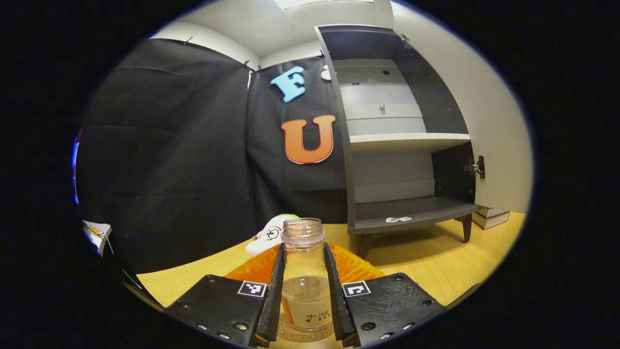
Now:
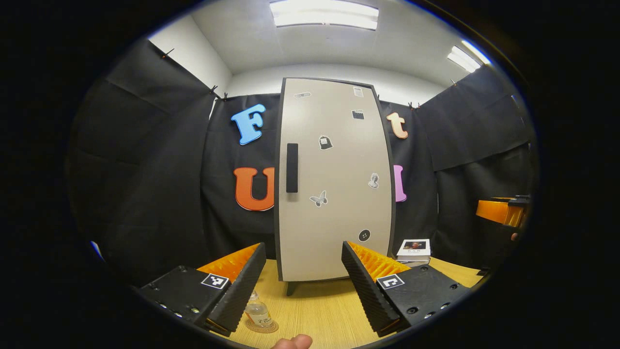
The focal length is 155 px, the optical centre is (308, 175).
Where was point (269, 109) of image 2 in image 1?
[307, 69]
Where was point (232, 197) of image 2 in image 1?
[281, 152]
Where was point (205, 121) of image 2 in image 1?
[244, 89]
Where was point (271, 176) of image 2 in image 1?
[323, 123]
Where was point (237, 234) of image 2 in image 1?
[287, 194]
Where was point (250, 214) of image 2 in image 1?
[302, 169]
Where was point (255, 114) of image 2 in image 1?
[295, 74]
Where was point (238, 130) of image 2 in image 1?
[280, 90]
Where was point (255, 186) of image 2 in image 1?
[307, 137]
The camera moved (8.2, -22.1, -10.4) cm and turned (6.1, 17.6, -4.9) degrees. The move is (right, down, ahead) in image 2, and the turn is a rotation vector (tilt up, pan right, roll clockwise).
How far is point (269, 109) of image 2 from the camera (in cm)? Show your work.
Match in image 1: (307, 69)
Lens distortion: too large to triangulate
Depth by eye: about 100.9 cm
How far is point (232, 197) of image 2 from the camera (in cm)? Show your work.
Match in image 1: (281, 152)
Lens distortion: too large to triangulate
Depth by eye: about 84.1 cm
